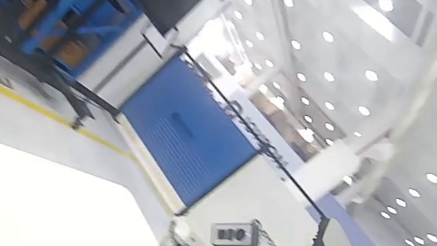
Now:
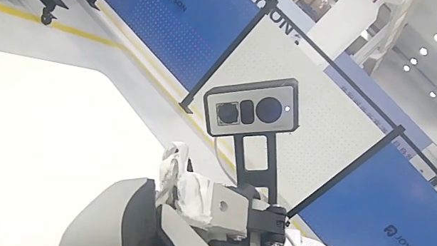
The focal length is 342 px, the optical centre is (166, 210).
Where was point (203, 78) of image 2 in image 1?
[200, 197]
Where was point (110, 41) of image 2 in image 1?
[124, 151]
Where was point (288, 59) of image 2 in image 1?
[275, 193]
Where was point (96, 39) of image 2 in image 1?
[112, 148]
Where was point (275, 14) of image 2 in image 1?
[267, 154]
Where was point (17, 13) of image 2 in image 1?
[53, 116]
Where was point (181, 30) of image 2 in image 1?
[188, 152]
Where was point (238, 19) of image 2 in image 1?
[236, 153]
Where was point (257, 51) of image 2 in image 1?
[249, 182]
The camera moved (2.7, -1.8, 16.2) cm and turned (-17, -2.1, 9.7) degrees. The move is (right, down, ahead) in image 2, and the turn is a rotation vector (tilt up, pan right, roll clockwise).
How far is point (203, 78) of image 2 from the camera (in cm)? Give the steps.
Same point in image 1: (200, 197)
Lens distortion: small
Corrected for the turn = (200, 197) rotated by (17, 2.1, -9.7) degrees = (203, 84)
Shift in y = 84 - 78 = 6 px, too small to triangulate
Depth by eye ~ 315.6 cm
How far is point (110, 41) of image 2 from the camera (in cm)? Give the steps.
Same point in image 1: (124, 151)
Lens distortion: small
Corrected for the turn = (124, 151) rotated by (17, 2.1, -9.7) degrees = (114, 46)
Shift in y = 46 - 41 = 5 px, too small to triangulate
Depth by eye ~ 319.0 cm
